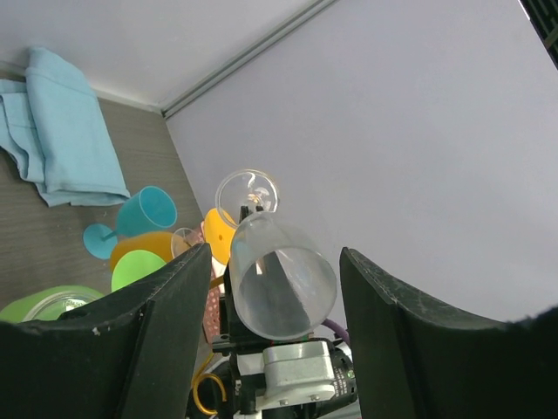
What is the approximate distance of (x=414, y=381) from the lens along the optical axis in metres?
0.07

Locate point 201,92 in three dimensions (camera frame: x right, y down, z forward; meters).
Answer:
(-0.238, -0.361, 1.042)

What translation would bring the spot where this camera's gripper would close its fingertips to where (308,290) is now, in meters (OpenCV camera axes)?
(0.018, 0.026, 0.037)

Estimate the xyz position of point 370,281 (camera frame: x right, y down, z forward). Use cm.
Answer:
(2.6, 2.0, 9.9)

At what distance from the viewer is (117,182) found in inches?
28.03

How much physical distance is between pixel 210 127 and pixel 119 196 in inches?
16.20

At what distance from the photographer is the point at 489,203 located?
784mm

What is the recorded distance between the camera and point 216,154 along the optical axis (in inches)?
41.18

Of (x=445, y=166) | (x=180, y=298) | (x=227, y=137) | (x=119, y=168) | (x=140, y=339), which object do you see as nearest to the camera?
(x=140, y=339)

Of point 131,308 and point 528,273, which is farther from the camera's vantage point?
point 528,273

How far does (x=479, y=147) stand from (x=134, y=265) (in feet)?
2.61

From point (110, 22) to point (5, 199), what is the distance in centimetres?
40.6

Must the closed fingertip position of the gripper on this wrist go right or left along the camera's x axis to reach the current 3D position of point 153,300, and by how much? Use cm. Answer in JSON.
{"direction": "left", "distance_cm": 2.8}

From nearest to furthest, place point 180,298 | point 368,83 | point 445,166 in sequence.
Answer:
point 180,298 → point 445,166 → point 368,83

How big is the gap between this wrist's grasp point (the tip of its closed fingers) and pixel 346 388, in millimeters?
247

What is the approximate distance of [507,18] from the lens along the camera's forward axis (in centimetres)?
75.8

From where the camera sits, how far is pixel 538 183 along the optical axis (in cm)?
74.6

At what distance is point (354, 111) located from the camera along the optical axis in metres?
0.89

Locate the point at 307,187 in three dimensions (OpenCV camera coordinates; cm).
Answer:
(7.7, -6.6, 94.5)

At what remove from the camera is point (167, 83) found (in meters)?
0.97

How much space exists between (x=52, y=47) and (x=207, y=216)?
58.0 centimetres

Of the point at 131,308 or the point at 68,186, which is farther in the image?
the point at 68,186

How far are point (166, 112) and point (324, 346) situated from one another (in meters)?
1.03

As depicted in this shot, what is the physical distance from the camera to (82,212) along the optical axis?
0.66 m

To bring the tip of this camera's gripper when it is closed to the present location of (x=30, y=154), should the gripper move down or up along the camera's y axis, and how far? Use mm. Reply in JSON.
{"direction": "up", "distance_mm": 114}

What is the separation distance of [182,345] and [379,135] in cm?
85.2

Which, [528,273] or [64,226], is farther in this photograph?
[528,273]
